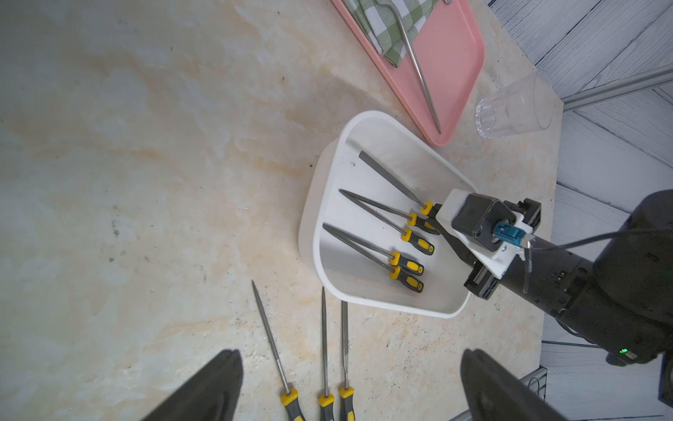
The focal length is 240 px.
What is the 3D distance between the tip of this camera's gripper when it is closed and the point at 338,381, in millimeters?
222

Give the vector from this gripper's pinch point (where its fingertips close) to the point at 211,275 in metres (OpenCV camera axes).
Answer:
(-0.113, -0.006, 0.106)

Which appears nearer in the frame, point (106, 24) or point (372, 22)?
point (106, 24)

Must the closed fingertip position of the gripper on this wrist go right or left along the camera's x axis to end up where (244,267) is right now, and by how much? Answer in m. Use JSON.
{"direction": "left", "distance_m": 0.090}

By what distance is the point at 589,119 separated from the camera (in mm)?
643

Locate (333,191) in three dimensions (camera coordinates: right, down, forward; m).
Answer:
(-0.010, -0.030, 0.261)

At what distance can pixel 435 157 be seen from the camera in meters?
0.26

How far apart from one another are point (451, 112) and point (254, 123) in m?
0.31

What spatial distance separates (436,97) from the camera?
13.83 inches

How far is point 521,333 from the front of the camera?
1.860 ft

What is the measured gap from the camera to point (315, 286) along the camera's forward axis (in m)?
0.26

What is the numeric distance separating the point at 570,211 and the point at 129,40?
3.079 feet

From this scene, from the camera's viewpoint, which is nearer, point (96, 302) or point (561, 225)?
point (96, 302)

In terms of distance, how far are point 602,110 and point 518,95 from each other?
50.8 centimetres

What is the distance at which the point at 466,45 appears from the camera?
387mm

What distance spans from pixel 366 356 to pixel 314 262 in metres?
0.18

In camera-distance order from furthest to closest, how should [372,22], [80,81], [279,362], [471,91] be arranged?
[471,91]
[372,22]
[279,362]
[80,81]

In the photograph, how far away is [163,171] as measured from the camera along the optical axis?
7.13 inches

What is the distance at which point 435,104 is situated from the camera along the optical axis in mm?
350

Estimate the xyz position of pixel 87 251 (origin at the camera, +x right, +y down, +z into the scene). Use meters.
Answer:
(-0.174, 0.019, 0.160)

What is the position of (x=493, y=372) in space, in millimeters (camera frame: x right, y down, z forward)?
(49, 46, 76)

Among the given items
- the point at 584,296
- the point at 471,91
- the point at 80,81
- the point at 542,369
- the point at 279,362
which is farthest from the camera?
the point at 542,369

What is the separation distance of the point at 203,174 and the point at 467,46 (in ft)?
1.45

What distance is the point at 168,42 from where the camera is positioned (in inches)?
7.10

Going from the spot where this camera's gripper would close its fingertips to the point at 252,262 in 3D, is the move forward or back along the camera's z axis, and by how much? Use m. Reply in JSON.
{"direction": "forward", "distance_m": 0.124}

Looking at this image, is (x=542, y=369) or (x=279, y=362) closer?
(x=279, y=362)

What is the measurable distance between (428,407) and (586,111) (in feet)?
2.70
